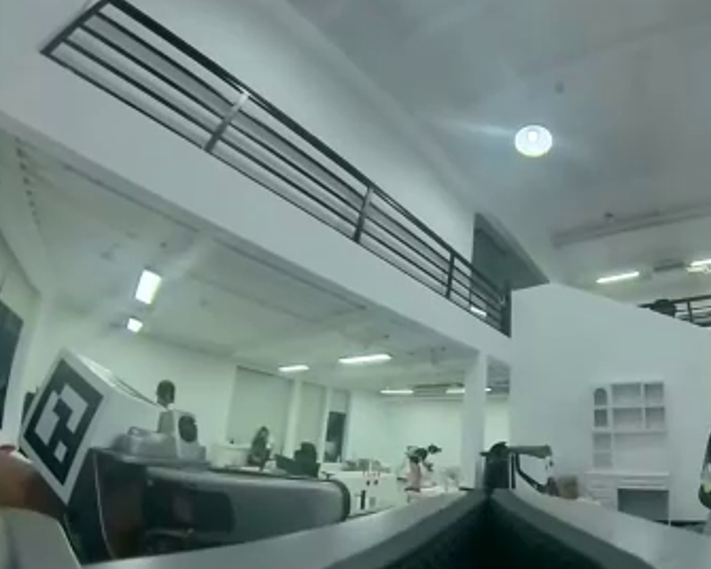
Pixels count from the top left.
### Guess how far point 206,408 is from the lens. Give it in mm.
around 8348mm

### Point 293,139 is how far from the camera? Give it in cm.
around 420.6cm

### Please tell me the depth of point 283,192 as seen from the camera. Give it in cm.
around 400.8cm

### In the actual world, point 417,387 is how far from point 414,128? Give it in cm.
around 687.5cm

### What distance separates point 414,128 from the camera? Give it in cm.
around 593.4cm

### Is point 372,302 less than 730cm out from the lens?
yes

